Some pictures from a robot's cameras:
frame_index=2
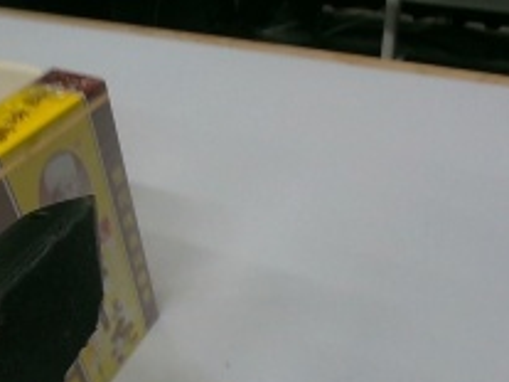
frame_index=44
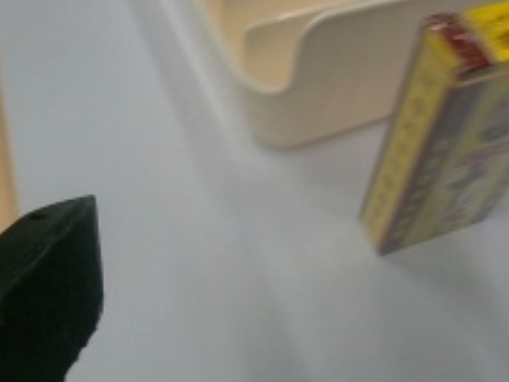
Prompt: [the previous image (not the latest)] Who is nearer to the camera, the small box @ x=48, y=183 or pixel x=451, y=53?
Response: small box @ x=48, y=183

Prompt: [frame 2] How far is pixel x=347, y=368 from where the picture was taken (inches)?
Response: 8.8

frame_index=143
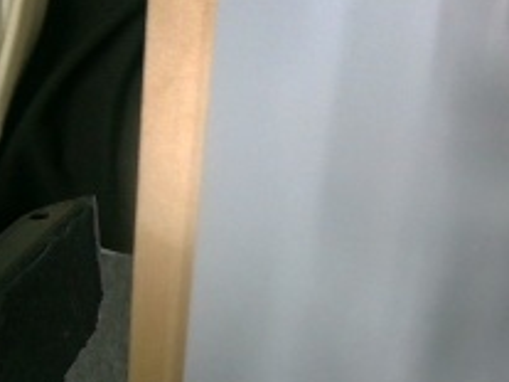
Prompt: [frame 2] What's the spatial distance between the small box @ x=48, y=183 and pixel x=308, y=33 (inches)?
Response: 75.9

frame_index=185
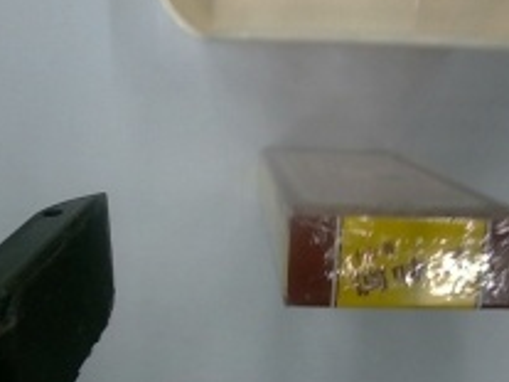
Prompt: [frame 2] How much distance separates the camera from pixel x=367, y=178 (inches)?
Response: 12.9

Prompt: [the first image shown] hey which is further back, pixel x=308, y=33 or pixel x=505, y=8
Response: pixel x=308, y=33

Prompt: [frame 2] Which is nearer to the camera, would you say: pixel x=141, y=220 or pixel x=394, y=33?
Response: pixel x=141, y=220

